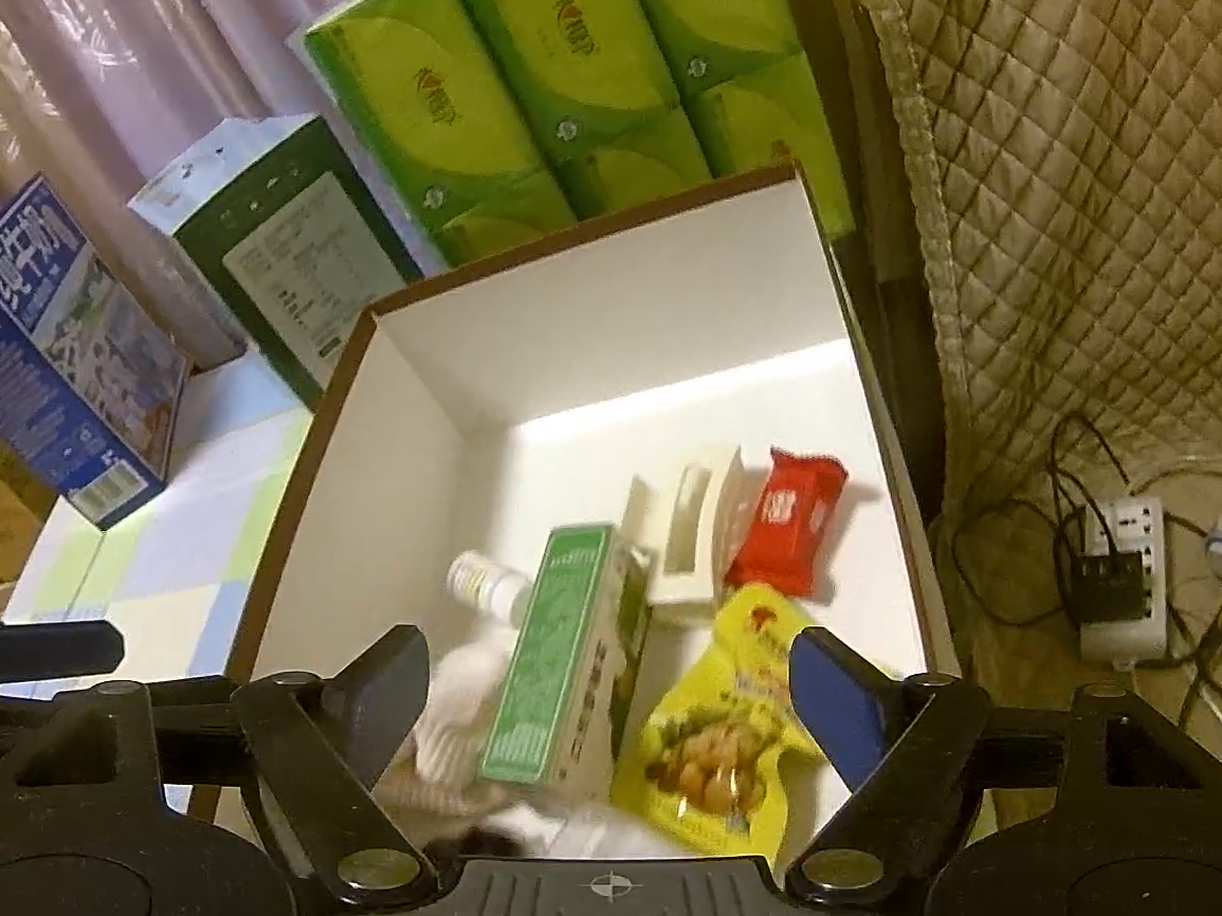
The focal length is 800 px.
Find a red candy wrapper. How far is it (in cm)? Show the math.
Pixel: (802, 490)
Opposite edges: (769, 584), (809, 457)
Span in the image = √((809 - 769)² + (584 - 457)²) = 133 px
True span ≈ 6.0 cm
Distance from the camera = focal length × true span / span in the image = 800 × 6.0 / 133 = 36.1 cm
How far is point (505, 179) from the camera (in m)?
0.416
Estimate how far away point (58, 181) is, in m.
1.394
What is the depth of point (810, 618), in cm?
32.8
